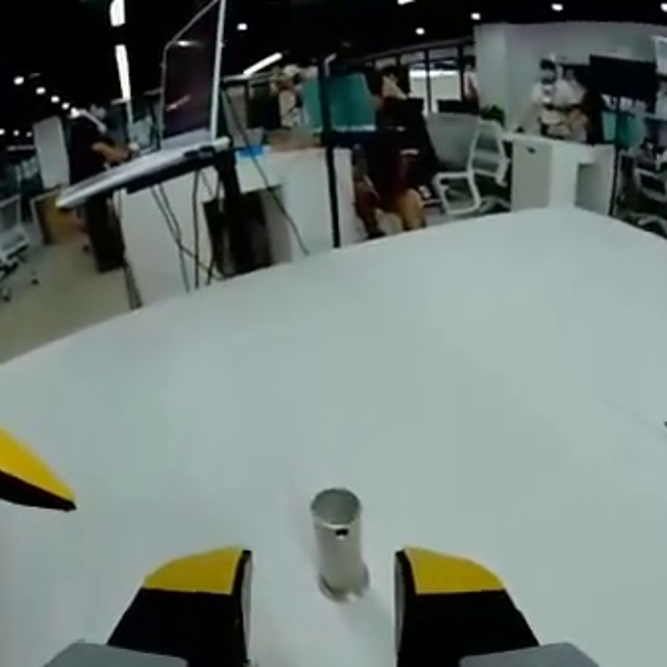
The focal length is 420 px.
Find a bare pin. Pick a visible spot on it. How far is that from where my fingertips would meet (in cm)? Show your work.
Where the fingertips would meet: pixel (312, 559), depth ~ 12.5 cm
Bare pin: pixel (337, 545), depth ~ 15.7 cm
Forward = object depth - fingertip depth = 15.7 - 12.5 = 3.2 cm
Right of the fingertips ~ 1.1 cm
Down from the fingertips ~ 0.9 cm
Straight-line distance = sqrt(forward**2 + right**2 + down**2) = sqrt(3.2**2 + 1.1**2 + 0.9**2) = 3.5 cm
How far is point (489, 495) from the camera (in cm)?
22.3
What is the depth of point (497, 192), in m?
3.048
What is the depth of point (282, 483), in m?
0.254
